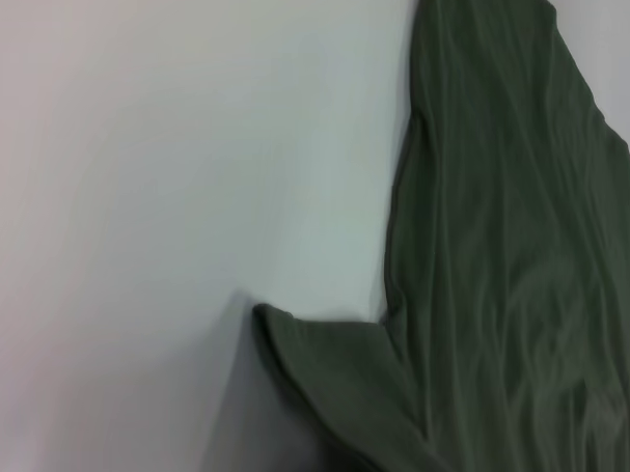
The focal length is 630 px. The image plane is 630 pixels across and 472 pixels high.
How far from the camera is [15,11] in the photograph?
0.602 feet

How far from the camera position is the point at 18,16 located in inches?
7.23

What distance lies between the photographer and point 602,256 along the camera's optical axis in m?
0.600

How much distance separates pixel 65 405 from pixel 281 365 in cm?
8.8

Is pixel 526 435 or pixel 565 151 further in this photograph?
pixel 565 151

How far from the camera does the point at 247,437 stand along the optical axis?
223mm

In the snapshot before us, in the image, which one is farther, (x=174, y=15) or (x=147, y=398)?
(x=174, y=15)

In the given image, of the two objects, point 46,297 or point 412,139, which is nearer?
point 46,297

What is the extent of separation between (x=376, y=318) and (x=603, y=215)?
0.433 metres

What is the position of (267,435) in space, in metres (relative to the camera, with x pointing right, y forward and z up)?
(-0.017, 0.230, -0.072)

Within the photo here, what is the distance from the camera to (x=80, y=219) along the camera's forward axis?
18.7 cm

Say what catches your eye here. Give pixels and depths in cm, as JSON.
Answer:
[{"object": "sleeve", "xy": [339, 370], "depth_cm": 26.7}]

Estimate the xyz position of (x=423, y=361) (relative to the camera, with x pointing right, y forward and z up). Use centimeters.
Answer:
(5.3, 31.0, -6.2)

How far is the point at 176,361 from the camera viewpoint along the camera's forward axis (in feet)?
0.672

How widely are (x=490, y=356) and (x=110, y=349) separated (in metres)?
0.249

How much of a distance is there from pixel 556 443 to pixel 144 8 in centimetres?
37.9

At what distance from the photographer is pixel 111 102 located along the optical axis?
0.667ft

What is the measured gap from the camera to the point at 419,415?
0.980ft
